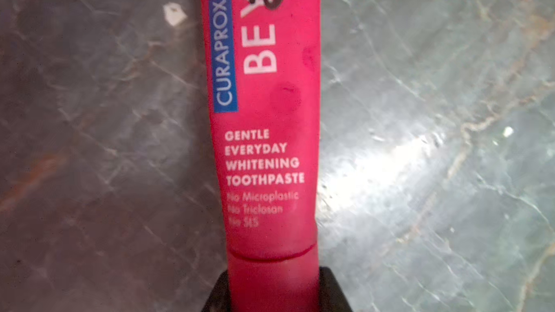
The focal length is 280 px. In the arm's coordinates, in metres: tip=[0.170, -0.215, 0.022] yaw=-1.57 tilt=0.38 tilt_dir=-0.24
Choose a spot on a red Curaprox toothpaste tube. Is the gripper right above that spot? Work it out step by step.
Red Curaprox toothpaste tube: pixel (264, 97)
Spot straight below the gripper: (275, 282)
Error right in the image ≈ -0.004 m
Error up in the image ≈ 0.060 m
Image right, in the arm's axes = (cos(yaw), sin(yaw)) = (cos(-1.57), sin(-1.57)) = (0.001, -1.000)
Image up, in the arm's axes = (-sin(yaw), cos(yaw)) = (1.000, 0.001)
Move = error right * image right + error up * image up = -0.004 * (0.001, -1.000) + 0.060 * (1.000, 0.001) = (0.060, 0.004) m
Goal = tip + move = (0.170, -0.215) + (0.060, 0.004) = (0.230, -0.211) m
Distance to move = sqrt(0.060^2 + 0.004^2) = 0.060 m
Lined up (within 0.02 m)? 0.060 >= 0.02, so no
